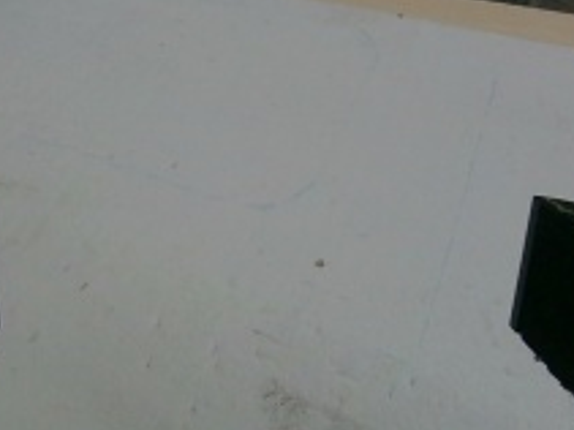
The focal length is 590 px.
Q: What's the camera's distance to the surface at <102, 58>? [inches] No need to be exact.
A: 15 in
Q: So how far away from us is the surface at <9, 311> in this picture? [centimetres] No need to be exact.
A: 26 cm
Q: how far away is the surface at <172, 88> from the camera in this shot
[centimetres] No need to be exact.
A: 36 cm
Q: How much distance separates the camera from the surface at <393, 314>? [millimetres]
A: 264 mm
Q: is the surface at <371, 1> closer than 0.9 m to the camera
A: Yes
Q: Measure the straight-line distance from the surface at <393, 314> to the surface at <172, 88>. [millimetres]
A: 196 mm
